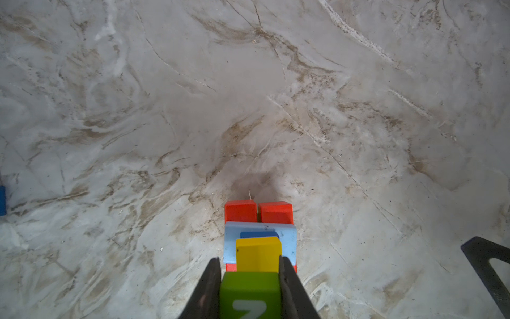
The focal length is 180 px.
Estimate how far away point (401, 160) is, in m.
0.23
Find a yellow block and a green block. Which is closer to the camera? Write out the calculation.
Yellow block: pixel (257, 251), depth ≈ 11.8 cm
Green block: pixel (250, 295), depth ≈ 8.0 cm
Compare the depths: 8.0 < 11.8
Closer to the camera: green block
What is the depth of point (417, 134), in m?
0.23
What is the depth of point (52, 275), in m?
0.19
